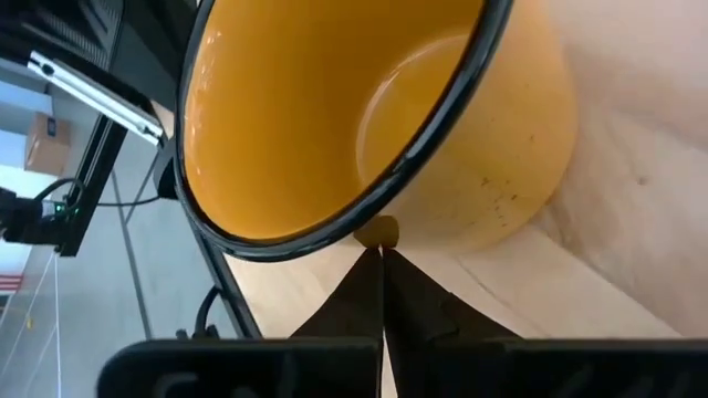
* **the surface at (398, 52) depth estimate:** 0.156 meters
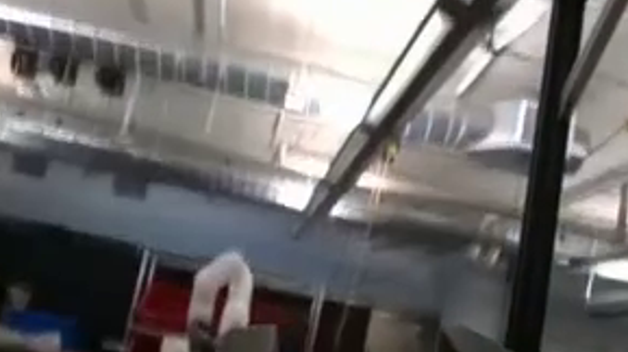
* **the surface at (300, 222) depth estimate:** 5.323 meters
